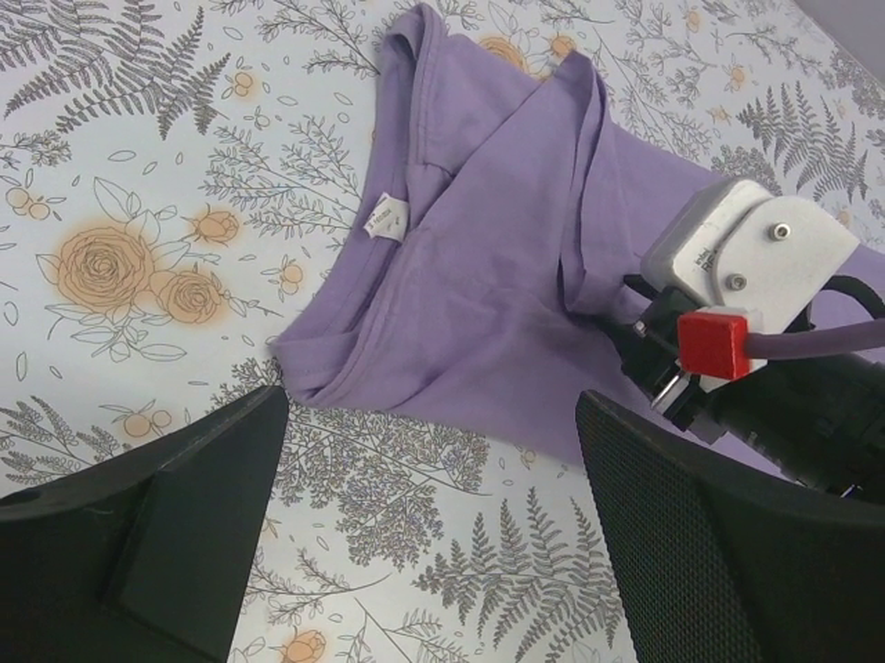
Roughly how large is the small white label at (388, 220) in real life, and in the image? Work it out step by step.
Actual size ≈ 2.4 cm
Endpoints: (382, 236), (397, 199)
Size in the image = √((397 - 382)² + (236 - 199)²) = 40 px
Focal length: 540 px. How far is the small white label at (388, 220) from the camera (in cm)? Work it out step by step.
Depth = focal length × actual size / size in the image = 540 × 2.4 / 40 = 32.4 cm
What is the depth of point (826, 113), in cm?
46.6
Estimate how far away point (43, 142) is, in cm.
25.6
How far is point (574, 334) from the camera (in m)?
0.33
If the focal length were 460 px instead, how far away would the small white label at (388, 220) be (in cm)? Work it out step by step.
Depth = focal length × actual size / size in the image = 460 × 2.4 / 40 = 27.6 cm
